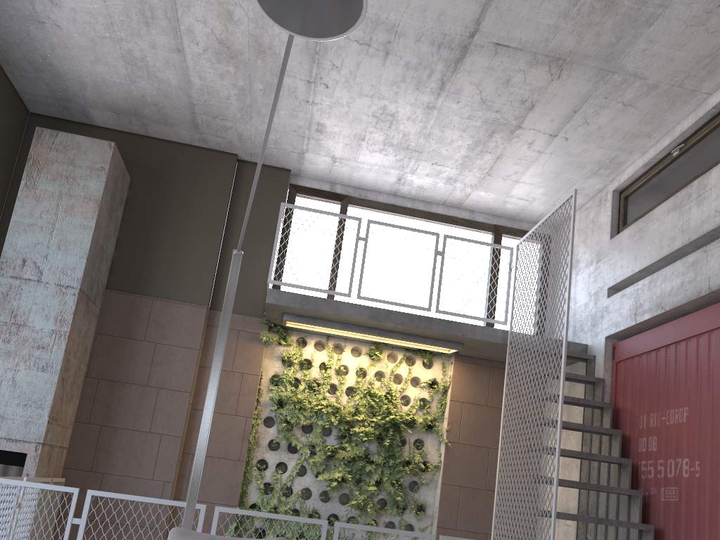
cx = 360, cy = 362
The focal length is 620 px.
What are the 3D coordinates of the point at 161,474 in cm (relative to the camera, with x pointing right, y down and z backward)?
(-217, 122, -674)

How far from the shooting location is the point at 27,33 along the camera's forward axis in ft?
19.4

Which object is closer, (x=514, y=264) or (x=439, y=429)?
(x=514, y=264)

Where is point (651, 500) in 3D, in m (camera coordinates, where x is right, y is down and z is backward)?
(2.66, 1.25, -5.62)

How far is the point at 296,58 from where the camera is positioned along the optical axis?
5763 millimetres

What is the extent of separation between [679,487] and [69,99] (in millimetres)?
7407

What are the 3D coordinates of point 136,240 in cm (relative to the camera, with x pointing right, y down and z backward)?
(-261, -143, -720)

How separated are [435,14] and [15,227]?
4500 millimetres

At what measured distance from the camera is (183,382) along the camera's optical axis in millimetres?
6960

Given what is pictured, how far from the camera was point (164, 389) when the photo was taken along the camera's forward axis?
272 inches

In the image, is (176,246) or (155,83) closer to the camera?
(155,83)

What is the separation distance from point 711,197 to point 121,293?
603 cm

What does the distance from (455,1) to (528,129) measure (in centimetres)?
184

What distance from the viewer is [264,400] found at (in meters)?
7.32

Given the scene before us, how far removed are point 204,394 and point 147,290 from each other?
137 centimetres

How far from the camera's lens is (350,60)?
5.70 metres

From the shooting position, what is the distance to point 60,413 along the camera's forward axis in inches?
246

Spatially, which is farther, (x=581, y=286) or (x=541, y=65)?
(x=581, y=286)

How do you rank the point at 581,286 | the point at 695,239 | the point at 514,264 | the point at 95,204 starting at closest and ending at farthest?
the point at 695,239
the point at 95,204
the point at 514,264
the point at 581,286

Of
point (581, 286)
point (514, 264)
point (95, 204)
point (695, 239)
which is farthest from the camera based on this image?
point (581, 286)

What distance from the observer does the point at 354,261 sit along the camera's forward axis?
676 centimetres

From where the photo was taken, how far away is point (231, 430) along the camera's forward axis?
706cm

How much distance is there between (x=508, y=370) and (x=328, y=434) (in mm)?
2331
